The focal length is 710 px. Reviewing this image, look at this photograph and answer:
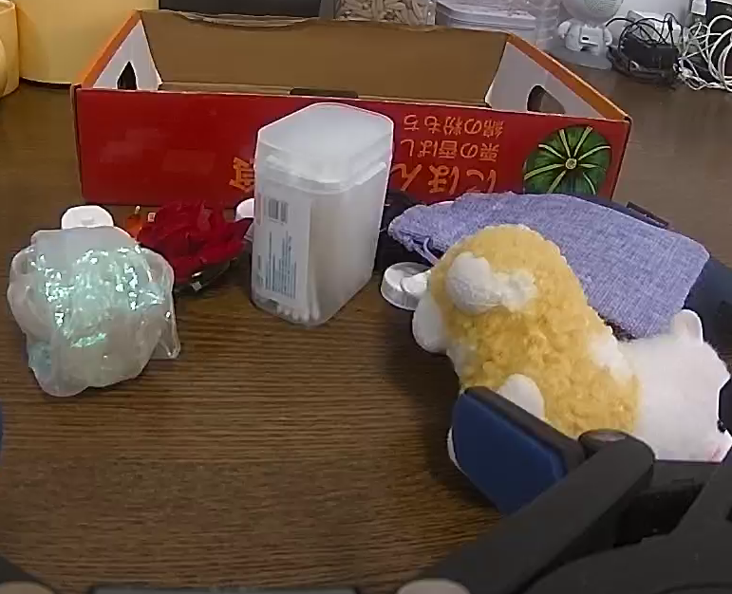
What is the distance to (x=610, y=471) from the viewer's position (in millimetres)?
93

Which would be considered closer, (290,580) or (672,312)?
(290,580)

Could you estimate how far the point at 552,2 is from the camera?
32.05 inches

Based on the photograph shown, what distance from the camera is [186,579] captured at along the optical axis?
7.97 inches

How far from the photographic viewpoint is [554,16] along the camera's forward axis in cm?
82.9

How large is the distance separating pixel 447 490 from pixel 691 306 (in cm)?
15.8

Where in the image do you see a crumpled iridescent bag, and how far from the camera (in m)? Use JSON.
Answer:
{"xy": [92, 312], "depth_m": 0.236}

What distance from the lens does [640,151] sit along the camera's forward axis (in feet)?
1.926

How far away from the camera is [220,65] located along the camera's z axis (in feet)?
1.807

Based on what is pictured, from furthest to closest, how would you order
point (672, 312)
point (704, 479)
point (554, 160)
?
point (554, 160), point (672, 312), point (704, 479)

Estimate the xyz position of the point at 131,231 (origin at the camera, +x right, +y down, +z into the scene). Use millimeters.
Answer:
(-120, -33, 351)

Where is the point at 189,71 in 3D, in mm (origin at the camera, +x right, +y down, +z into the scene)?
(-142, -184, 546)

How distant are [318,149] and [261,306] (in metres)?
0.080

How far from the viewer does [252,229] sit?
13.24 inches

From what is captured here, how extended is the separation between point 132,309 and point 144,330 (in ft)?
0.035

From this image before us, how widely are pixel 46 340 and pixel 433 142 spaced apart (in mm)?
236

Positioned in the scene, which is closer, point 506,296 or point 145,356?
point 506,296

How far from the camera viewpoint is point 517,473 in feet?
0.397

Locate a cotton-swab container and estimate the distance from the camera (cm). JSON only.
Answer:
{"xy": [320, 213], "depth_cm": 28.5}
